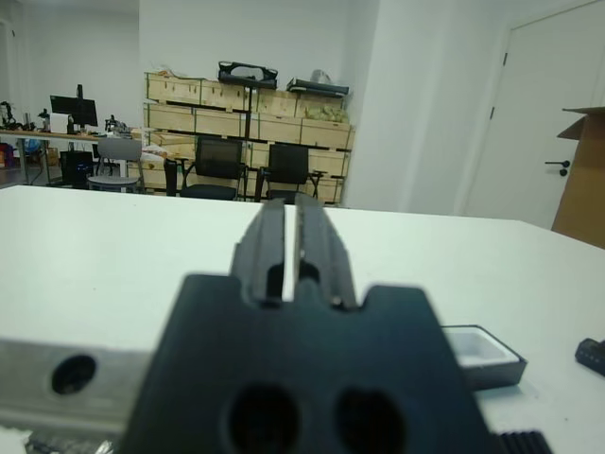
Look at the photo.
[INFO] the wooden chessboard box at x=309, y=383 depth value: Not visible.
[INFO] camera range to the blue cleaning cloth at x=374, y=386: Not in view.
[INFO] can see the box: Yes.
